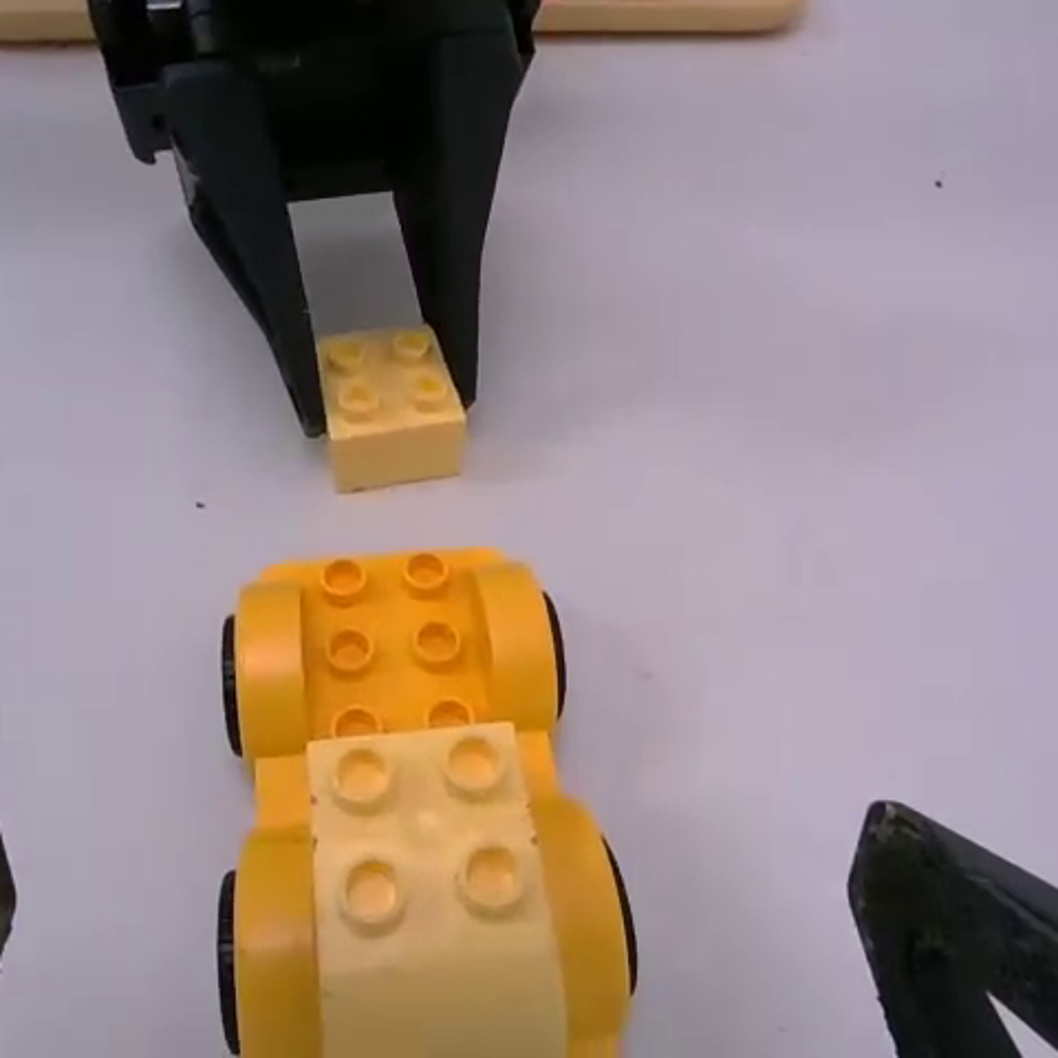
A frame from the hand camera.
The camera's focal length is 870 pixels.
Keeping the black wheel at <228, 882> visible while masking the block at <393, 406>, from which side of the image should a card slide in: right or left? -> right
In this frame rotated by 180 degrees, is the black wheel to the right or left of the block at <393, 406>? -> right
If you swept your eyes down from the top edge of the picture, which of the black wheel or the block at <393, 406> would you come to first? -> the block
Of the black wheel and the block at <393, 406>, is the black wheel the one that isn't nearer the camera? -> no
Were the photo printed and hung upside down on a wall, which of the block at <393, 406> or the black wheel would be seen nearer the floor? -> the block
